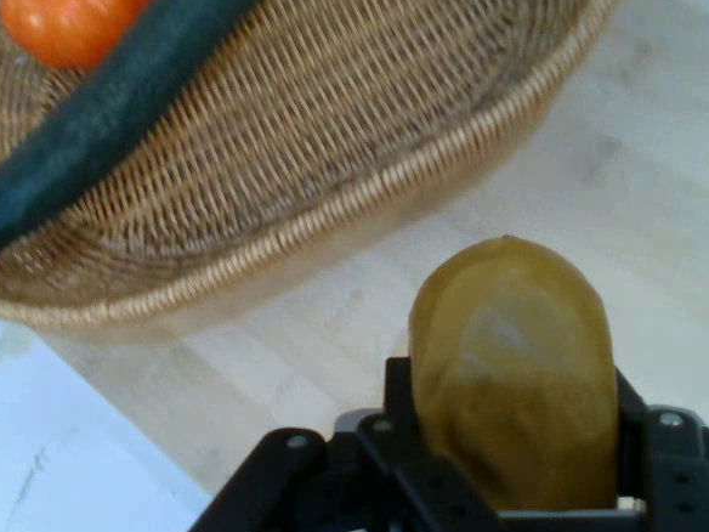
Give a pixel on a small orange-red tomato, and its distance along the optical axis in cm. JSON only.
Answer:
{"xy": [64, 15], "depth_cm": 35.6}

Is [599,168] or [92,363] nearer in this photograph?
[599,168]

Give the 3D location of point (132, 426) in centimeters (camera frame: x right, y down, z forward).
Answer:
(-10.2, 7.5, 34.3)

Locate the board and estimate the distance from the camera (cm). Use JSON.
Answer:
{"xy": [653, 159], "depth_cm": 31.4}

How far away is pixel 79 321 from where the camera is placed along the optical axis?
0.929 feet

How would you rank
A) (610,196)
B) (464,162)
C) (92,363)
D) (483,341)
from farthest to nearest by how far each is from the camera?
(92,363), (610,196), (464,162), (483,341)

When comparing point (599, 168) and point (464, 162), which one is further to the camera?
point (599, 168)

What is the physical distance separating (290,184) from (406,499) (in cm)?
25.4

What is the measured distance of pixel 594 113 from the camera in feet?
1.07

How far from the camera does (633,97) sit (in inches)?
12.77

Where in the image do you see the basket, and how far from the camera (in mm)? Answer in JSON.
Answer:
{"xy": [336, 208], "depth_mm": 266}

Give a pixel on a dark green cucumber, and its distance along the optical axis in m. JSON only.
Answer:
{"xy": [107, 109], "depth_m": 0.315}

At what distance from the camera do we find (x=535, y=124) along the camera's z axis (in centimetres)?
33.1

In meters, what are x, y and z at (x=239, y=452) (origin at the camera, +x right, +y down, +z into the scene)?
(-0.051, 0.083, 0.326)

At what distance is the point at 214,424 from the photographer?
0.33 m

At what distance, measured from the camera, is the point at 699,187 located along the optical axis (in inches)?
12.06

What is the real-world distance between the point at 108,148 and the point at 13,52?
142 millimetres

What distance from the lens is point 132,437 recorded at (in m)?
0.34

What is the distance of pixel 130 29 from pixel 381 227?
145 mm

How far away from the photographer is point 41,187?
30.3 cm

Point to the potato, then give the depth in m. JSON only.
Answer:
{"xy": [514, 364], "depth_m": 0.146}

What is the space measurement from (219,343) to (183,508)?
2.90 inches
